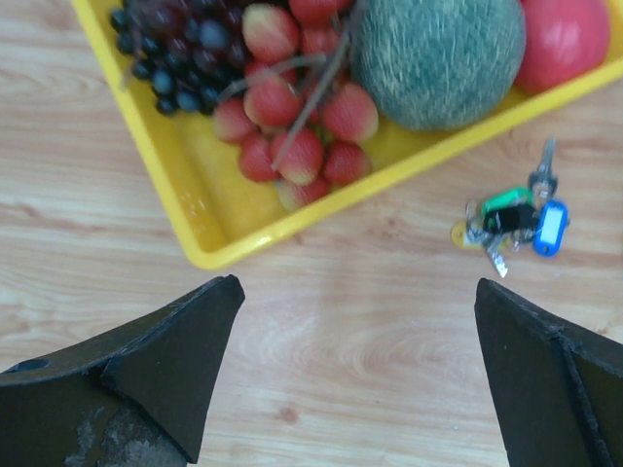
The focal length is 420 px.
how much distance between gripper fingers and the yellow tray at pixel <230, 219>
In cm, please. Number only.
22.2
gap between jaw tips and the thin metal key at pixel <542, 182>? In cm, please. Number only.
26.9
